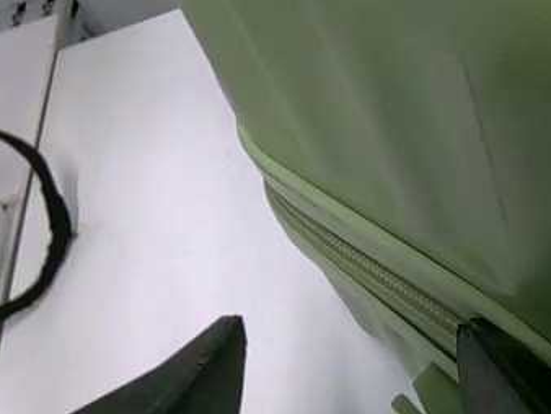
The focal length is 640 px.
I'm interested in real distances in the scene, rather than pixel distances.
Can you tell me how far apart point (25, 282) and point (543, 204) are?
35.4 cm

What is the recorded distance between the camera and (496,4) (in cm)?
8.1

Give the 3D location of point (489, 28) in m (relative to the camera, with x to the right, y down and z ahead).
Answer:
(0.029, -0.024, 0.084)

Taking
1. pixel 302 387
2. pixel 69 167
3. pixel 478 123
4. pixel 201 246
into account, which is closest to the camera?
pixel 478 123

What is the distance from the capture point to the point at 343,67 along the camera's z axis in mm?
121

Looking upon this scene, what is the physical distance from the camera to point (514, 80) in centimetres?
8.6

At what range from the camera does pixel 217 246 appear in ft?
1.179

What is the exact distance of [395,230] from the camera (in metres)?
0.148

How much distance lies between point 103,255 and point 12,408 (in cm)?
9.4

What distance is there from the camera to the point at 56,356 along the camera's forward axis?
357 millimetres

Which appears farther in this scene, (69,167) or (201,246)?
(69,167)

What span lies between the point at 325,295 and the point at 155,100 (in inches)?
8.28

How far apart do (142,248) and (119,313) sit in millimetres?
41

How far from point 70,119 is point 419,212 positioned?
39.0cm

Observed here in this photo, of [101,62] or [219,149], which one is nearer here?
[219,149]

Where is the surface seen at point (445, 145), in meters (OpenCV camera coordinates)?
(0.029, -0.011, 0.108)

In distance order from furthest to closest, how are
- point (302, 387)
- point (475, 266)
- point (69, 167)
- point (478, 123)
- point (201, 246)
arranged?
point (69, 167) → point (201, 246) → point (302, 387) → point (475, 266) → point (478, 123)

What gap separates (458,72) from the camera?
94 millimetres

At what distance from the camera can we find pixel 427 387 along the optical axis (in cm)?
19.4

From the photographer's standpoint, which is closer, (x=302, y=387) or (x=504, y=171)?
(x=504, y=171)

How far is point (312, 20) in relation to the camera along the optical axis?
12.0cm

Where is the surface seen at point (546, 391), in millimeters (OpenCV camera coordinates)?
(41, 28, 91)

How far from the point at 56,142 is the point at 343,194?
350 millimetres
